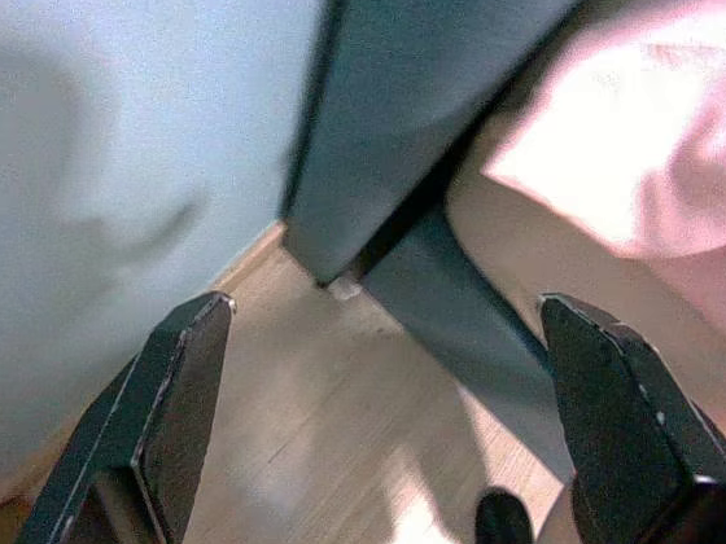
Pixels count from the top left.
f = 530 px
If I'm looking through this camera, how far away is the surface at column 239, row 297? Looks like 65.9 centimetres.
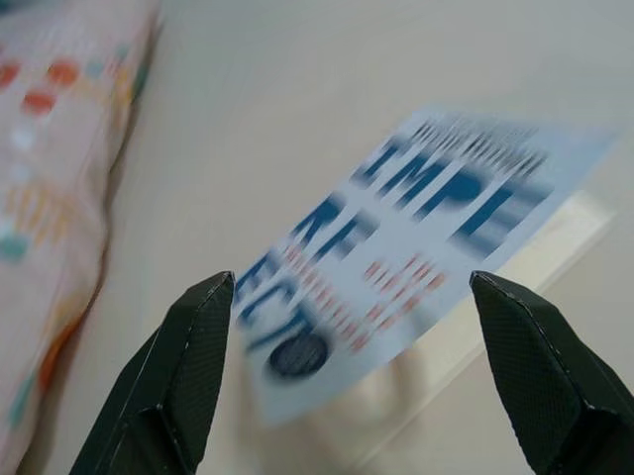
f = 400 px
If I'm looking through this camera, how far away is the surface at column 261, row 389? Looks like 20.4 centimetres.
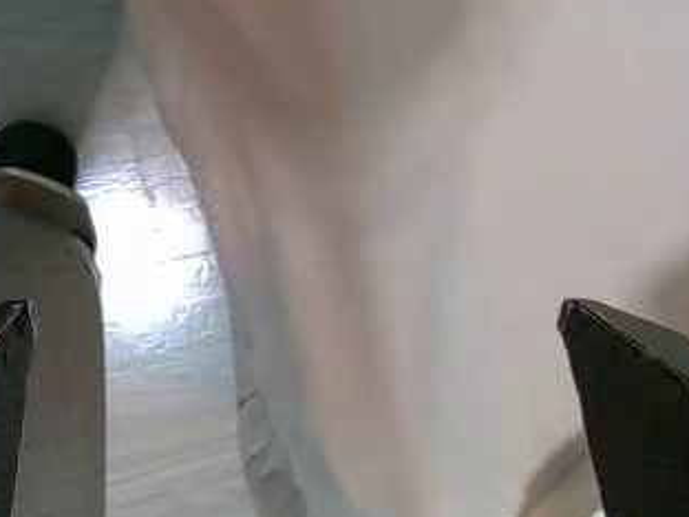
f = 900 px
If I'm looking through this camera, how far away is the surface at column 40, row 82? Looks like 59.0 centimetres.
